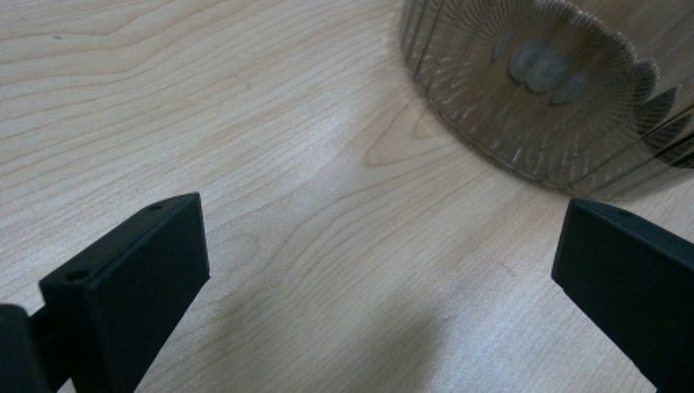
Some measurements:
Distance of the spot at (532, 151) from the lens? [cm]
around 14.5cm
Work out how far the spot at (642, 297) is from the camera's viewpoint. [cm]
around 6.5cm
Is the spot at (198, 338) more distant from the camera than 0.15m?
no
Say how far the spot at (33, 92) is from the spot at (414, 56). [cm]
around 15.7cm
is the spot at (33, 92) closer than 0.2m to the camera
yes
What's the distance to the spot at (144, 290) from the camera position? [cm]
around 6.6cm
